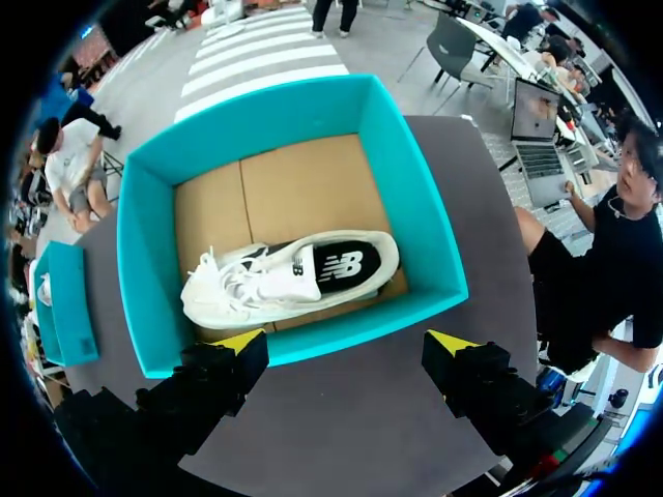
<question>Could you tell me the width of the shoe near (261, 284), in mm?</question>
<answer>73 mm.</answer>
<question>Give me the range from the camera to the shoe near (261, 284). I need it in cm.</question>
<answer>21.0 cm.</answer>
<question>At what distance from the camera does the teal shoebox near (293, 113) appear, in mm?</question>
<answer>254 mm.</answer>
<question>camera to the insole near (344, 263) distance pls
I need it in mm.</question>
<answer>272 mm.</answer>
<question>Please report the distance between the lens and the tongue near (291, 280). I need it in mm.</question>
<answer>203 mm.</answer>
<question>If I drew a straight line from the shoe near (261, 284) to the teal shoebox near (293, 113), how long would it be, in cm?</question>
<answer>23.3 cm.</answer>
